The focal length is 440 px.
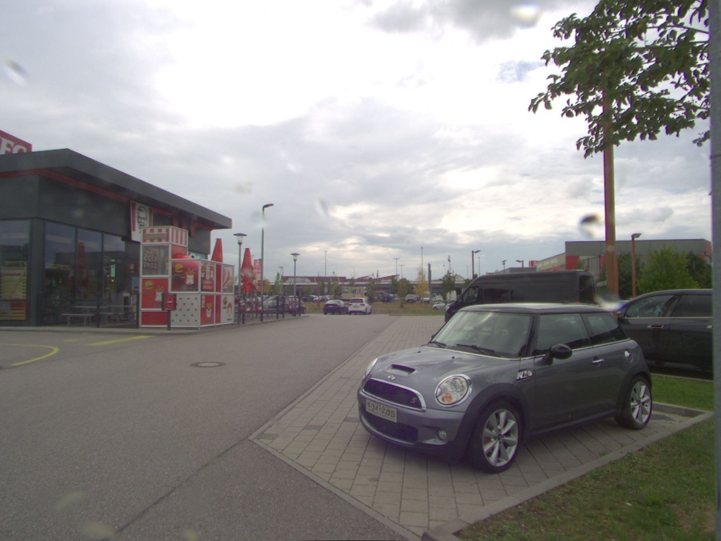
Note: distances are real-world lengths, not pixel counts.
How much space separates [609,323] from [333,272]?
48635mm

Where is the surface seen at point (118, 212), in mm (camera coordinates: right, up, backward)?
(-11892, 2718, -21481)

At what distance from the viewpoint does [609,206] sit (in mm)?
8424

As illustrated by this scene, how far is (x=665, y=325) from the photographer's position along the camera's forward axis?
8730mm

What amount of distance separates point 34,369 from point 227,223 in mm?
23152

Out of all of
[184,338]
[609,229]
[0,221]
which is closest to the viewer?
[609,229]

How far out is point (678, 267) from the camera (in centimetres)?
2915

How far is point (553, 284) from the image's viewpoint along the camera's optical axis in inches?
714

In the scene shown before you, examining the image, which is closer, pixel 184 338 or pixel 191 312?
pixel 184 338

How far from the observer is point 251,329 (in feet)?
60.0

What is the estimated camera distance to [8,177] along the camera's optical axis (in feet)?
56.7

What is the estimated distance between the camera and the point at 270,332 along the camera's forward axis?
56.2ft

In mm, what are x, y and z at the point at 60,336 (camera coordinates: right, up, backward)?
(-9521, -2019, -13772)

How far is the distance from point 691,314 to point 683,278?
2555cm

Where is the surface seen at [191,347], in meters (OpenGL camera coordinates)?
(-4.61, -2.02, -11.89)

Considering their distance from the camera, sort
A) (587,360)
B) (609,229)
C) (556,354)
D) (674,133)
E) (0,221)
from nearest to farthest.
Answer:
(674,133) < (556,354) < (587,360) < (609,229) < (0,221)

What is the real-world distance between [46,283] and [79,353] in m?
9.46

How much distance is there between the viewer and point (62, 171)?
17780mm

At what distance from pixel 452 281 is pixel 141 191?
36.1 metres

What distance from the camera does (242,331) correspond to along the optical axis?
17402mm

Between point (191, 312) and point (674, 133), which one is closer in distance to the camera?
point (674, 133)

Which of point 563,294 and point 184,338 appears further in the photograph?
point 563,294

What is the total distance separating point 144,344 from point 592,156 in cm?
1201
